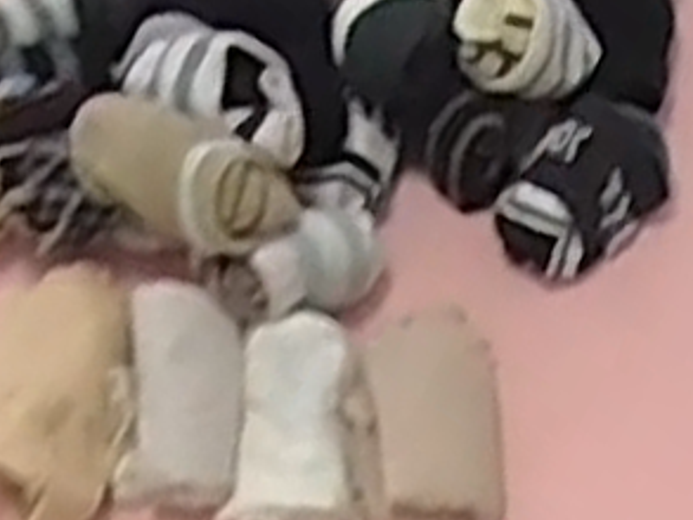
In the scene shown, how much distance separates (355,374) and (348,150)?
4.93 inches

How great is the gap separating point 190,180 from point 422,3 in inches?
5.83

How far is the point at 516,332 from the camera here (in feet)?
2.701

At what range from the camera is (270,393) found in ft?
2.572

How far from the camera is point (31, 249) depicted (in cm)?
84.1

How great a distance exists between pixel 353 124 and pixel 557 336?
14.8 cm

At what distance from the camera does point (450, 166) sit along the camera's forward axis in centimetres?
85.8

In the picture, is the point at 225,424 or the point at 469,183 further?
the point at 469,183

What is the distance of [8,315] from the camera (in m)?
0.784

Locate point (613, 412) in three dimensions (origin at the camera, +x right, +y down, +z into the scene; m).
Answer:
(0.128, 0.073, 0.805)

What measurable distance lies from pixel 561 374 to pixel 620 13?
20.6 cm

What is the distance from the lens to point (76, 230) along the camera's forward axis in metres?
0.838

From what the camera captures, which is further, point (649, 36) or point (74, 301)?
point (649, 36)

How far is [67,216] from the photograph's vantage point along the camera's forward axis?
83.2cm

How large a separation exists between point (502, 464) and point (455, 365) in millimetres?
53

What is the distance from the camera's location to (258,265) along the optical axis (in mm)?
798

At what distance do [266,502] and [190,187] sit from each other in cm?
14.6

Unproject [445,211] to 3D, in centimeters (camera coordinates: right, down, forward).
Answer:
(5.1, -2.5, 87.5)

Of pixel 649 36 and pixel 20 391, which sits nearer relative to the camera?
pixel 20 391

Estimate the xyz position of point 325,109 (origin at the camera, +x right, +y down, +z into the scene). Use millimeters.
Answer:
(-10, -75, 849)

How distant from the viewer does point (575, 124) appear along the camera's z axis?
2.702 feet
